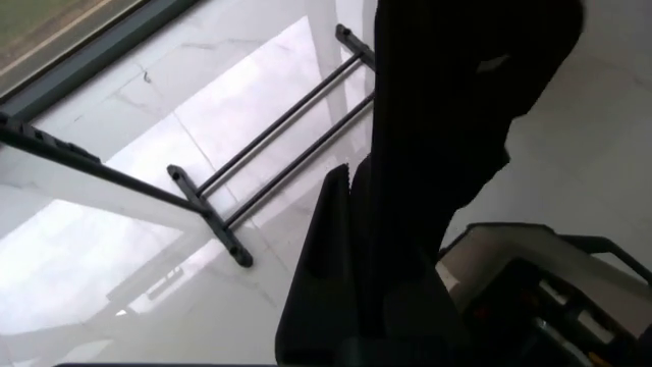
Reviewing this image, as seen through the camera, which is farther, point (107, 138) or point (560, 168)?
point (107, 138)

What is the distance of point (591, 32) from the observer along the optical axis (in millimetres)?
1040

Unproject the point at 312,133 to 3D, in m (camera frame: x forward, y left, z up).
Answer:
(1.028, 0.033, 0.165)

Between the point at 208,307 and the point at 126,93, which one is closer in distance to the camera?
the point at 208,307

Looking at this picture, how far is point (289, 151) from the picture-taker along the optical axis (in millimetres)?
1020

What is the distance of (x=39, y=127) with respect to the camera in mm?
1102

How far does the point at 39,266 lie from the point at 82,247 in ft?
0.451

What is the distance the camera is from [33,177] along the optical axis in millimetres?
1066

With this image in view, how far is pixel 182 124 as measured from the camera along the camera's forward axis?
107.3 centimetres

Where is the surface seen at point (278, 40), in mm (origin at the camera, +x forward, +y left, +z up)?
(1128, 151, 500)

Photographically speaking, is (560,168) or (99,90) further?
(99,90)

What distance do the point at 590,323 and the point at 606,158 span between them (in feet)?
1.655

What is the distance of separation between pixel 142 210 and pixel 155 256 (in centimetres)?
15.2

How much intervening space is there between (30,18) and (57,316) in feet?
2.905

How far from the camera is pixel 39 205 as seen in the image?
3.405 feet

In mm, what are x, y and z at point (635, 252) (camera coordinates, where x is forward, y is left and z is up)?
(849, -810, -171)

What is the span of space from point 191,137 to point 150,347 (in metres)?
0.619

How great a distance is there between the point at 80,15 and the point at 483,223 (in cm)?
134.0

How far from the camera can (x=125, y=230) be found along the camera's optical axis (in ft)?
3.256

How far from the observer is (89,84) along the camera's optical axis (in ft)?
3.735

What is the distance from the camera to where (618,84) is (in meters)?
0.981
